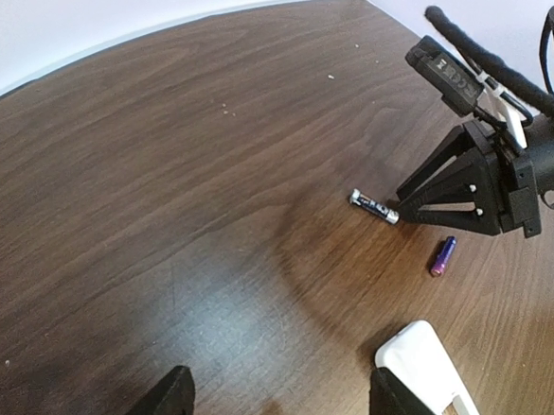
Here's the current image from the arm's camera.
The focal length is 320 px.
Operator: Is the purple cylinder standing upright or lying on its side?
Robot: Lying on its side
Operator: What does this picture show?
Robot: A black robot gripper reaches over a dark brown wooden table holding two small cylinders that look like batteries, with a white object near the bottom edge.
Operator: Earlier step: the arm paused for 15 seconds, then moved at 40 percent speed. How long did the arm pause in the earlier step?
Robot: The arm paused for 15 seconds.
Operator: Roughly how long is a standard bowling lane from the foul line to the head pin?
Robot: It is about 18 metres, or 60 feet, long.
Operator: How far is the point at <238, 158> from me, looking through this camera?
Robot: 0.236 m
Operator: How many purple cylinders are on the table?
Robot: There is one purple cylinder on the table.
